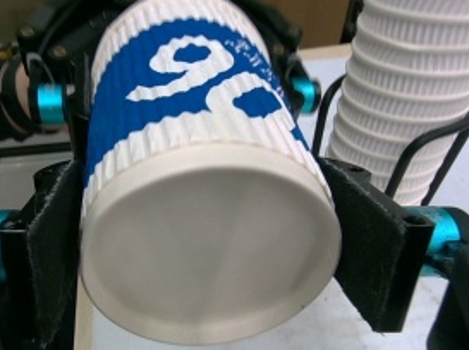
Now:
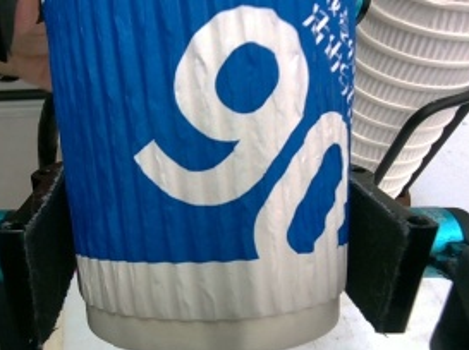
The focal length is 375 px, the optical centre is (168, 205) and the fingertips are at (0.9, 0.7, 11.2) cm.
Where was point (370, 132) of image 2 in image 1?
[371, 164]
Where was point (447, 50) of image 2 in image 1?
[431, 87]
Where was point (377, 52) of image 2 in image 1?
[367, 92]
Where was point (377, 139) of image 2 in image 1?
[378, 170]
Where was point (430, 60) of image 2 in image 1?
[416, 97]
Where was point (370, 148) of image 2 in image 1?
[374, 178]
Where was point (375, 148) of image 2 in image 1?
[378, 178]
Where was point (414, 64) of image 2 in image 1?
[402, 100]
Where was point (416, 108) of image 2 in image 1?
[410, 140]
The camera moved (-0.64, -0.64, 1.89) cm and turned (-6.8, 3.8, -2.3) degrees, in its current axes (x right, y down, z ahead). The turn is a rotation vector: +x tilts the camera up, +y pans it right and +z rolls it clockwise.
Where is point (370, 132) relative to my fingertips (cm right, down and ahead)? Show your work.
Match in image 1: (371, 164)
Lens distortion: small
Without the rotation = (371, 164) rotated by (6.8, -3.8, 2.3) degrees = (346, 128)
Parallax in x = 346 - 370 = -24 px
Pixels from centre = 346 - 168 = 178 px
Depth = (focal length * move right - pixels from centre * move ahead) / parallax = (375 * (-0.64) - 178 * 1.89) / (-24) = (-240 - 336.42) / (-24) = -576.42 / (-24) = 24.0 cm
Right of the camera = (x - centre x) * depth / focal length = (370 - 168) * 24.0 / 375 = 12.9 cm
Down from the camera = (y - centre y) * depth / focal length = (132 - 205) * 24.0 / 375 = -4.7 cm
From the fingertips = (right, down, depth) - fingertips = (12.9, -4.7, 24.0) - (0.9, 0.7, 11.2) = (12.0, -5.4, 12.8) cm
If I closed now, would that point be between the fingertips? no
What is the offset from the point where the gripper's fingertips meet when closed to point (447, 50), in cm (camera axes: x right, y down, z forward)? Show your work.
Match in image 1: (431, 87)
Lens distortion: small
Without the rotation = (431, 87) rotated by (6.8, -3.8, 2.3) degrees = (411, 53)
Parallax in x = 411 - 447 = -36 px
Pixels from centre = 411 - 168 = 243 px
Depth = (focal length * move right - pixels from centre * move ahead) / parallax = (375 * (-0.64) - 243 * 1.89) / (-36) = (-240 - 459.27) / (-36) = -699.27 / (-36) = 19.4 cm
Right of the camera ≈ 14.6 cm
Down from the camera ≈ -8.1 cm
From the fingertips = (right, down, depth) - fingertips = (14.6, -8.1, 19.4) - (0.9, 0.7, 11.2) = (13.7, -8.8, 8.2) cm
If I closed now, would that point be between the fingertips? no
